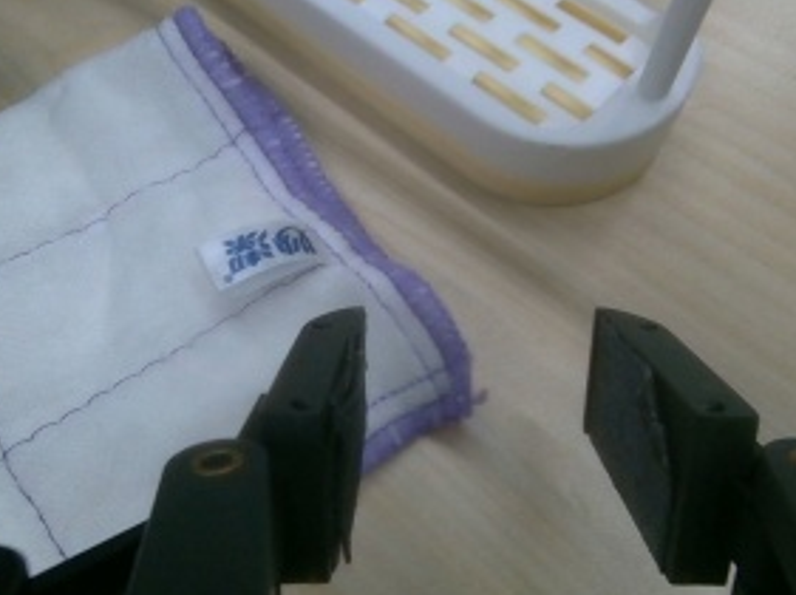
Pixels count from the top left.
Which way should the gripper drift, right or left, to bump into the small printed label seen at 270,250? Return JSON.
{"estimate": "left"}
Is the small printed label seen at 270,250's pixel x-coordinate greater than half the image width? Return JSON.
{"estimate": "no"}
